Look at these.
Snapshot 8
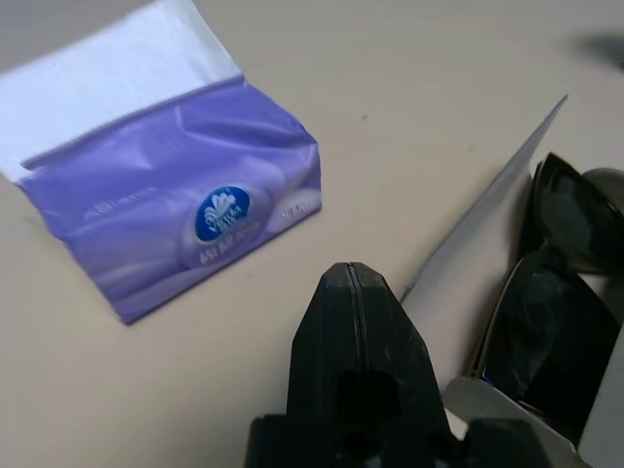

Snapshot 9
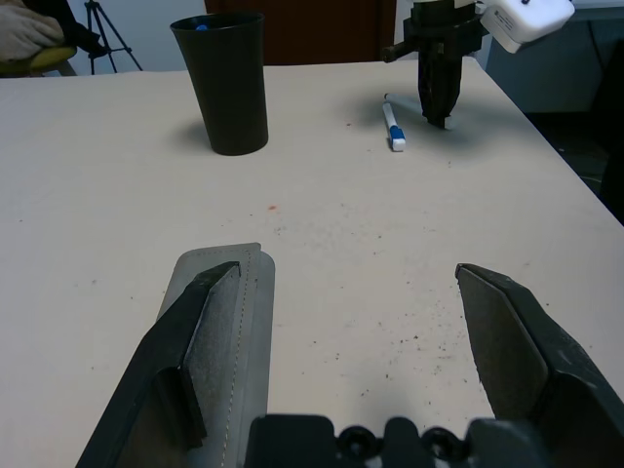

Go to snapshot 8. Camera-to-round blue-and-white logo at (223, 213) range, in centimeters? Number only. 16.3
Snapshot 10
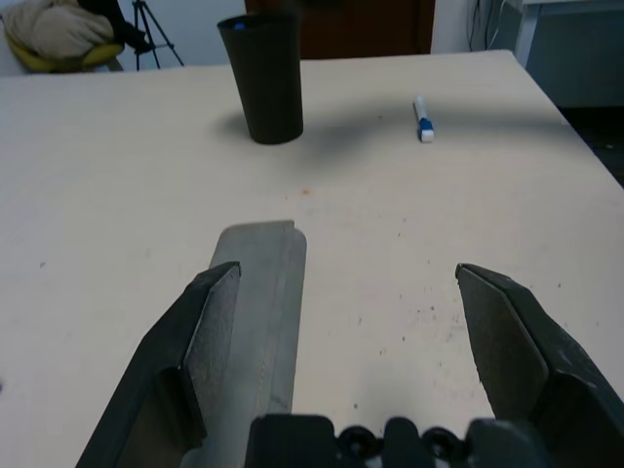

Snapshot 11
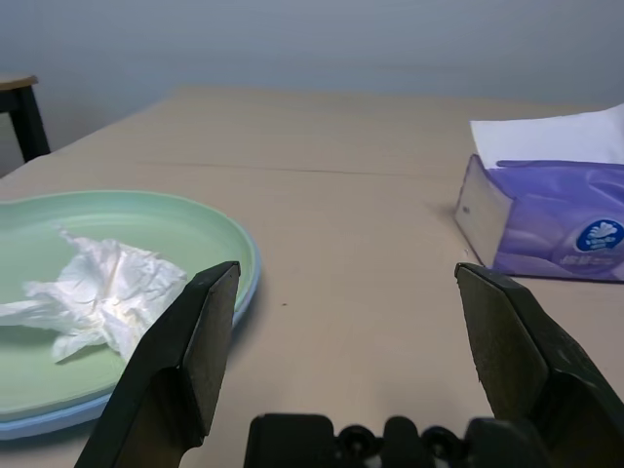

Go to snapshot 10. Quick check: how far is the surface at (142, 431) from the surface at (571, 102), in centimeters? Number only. 227.0
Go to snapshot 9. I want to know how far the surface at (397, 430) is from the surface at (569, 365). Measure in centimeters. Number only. 3.7
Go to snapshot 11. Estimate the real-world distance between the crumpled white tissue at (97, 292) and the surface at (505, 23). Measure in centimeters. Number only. 138.9
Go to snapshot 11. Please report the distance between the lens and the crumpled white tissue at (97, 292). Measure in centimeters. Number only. 17.2
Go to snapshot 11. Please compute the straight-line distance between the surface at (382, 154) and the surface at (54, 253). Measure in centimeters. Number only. 38.2
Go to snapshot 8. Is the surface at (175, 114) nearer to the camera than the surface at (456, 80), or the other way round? surface at (175, 114)
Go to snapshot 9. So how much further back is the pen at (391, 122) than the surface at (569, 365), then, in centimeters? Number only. 31.2
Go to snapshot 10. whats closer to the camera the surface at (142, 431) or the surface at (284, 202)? surface at (142, 431)
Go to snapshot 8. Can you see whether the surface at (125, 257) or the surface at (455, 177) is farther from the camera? surface at (455, 177)
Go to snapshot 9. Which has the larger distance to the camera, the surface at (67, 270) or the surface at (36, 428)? surface at (67, 270)
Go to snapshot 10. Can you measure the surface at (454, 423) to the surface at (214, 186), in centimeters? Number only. 26.5
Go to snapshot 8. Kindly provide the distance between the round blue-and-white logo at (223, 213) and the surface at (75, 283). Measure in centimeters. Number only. 9.1
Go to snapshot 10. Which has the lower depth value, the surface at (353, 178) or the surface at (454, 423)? surface at (454, 423)
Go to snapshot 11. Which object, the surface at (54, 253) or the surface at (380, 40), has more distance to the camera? surface at (380, 40)
